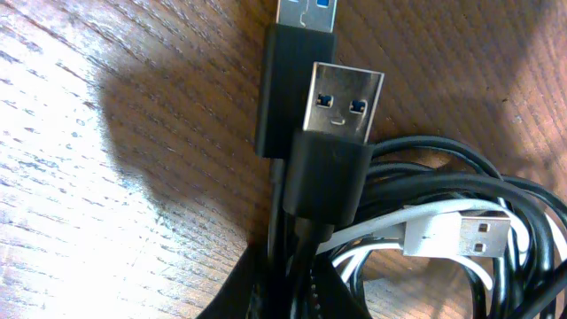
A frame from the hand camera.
**Question:** What depth does the camera see the spot at x=312, y=153 at, in centimetres? Just the number.
**Answer:** 5.4

**Question:** What's the z-distance of the spot at x=337, y=284 from the camera, in centimetres? Just the number.
**Answer:** 6.1

**Question:** How far is the spot at x=364, y=64 from me, looking through this camera, in centimetres? Just the number.
**Answer:** 7.2

**Question:** What is the direct line distance between the spot at x=364, y=64 and the spot at x=25, y=213, in centimetres? Just the number.
**Answer:** 9.1

